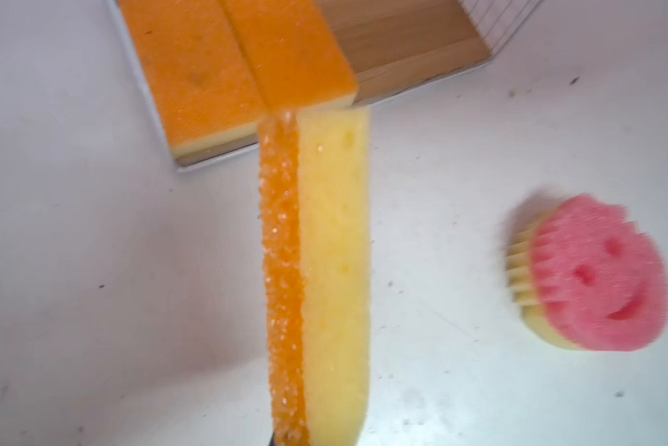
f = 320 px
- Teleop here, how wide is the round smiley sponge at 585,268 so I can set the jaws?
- Roughly 0.104 m
